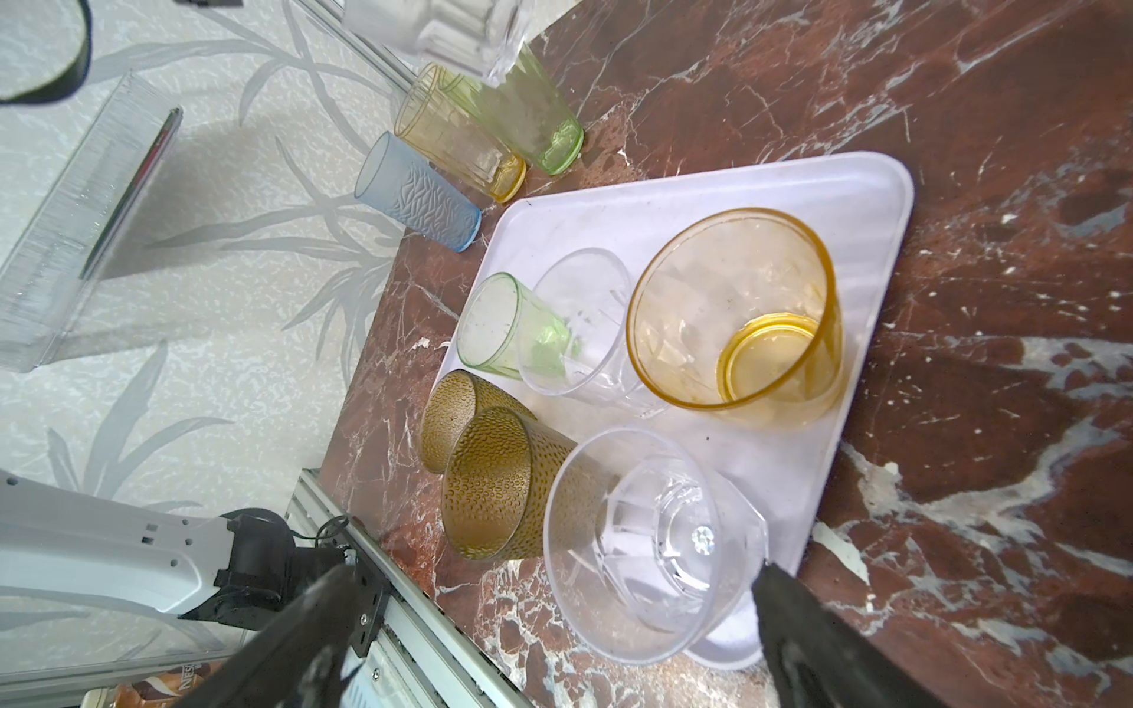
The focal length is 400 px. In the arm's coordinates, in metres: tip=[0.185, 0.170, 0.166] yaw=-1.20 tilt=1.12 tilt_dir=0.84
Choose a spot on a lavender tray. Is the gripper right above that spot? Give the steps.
Lavender tray: at (674, 190)
Where the gripper would land: (773, 579)
Gap right in the image ≈ -0.013 m
Gap up in the image ≈ 0.255 m
Image right, in the arm's axes = (cos(yaw), sin(yaw)) = (cos(-1.20), sin(-1.20)) = (0.362, -0.932)
Image up, in the arm's axes = (-sin(yaw), cos(yaw)) = (0.932, 0.362)
Move = gap right × image right + gap up × image up = -0.013 × (0.362, -0.932) + 0.255 × (0.932, 0.362) = (0.233, 0.104) m
Goal = tip + move = (0.185, 0.170) + (0.233, 0.104) = (0.418, 0.274) m
Length of the move = √(0.233² + 0.104²) = 0.255 m
Lined up (within 0.02 m)? 0.255 ≥ 0.02, so no
